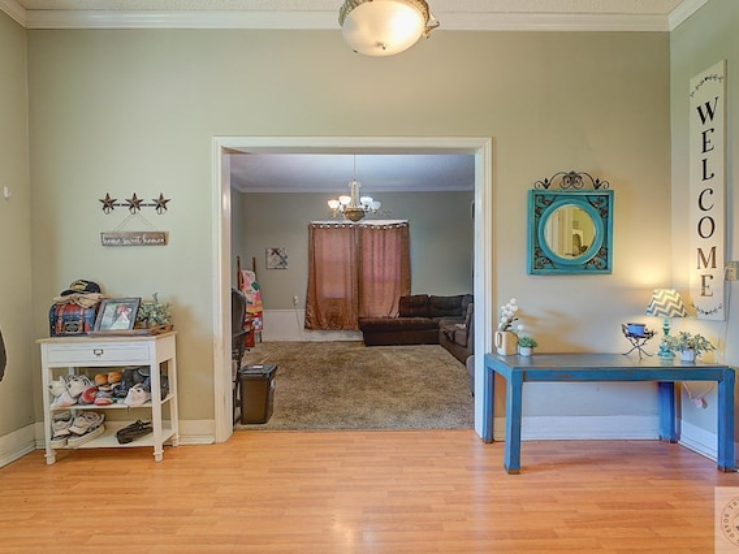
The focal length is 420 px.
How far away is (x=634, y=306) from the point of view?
2.97 m

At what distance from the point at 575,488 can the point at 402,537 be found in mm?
1086

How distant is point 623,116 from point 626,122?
50 millimetres

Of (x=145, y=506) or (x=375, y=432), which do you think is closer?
(x=145, y=506)

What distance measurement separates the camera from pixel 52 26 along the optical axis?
114 inches

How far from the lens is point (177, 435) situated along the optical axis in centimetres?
292

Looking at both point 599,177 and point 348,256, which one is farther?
point 348,256

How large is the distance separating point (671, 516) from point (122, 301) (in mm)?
3381

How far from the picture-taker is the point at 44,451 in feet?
9.32

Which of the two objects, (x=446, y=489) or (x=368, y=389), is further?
(x=368, y=389)

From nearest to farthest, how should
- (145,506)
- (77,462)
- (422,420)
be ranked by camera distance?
(145,506) → (77,462) → (422,420)

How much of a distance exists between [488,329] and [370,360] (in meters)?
3.09

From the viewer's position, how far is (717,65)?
257 centimetres

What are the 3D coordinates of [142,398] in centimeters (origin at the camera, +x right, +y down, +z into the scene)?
(-144, 77, 265)

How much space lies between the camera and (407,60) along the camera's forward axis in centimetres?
296

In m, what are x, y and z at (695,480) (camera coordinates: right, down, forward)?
(1.88, 1.17, 2.38)

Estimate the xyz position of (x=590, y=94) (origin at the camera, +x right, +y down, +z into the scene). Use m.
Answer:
(1.58, -1.31, 2.96)

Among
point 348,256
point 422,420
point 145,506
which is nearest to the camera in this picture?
point 145,506

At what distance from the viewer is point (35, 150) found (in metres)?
2.91

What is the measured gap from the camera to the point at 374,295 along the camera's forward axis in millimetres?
7742

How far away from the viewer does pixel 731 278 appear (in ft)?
8.18

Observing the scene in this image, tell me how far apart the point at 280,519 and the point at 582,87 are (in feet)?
10.9

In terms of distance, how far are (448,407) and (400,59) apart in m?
2.83
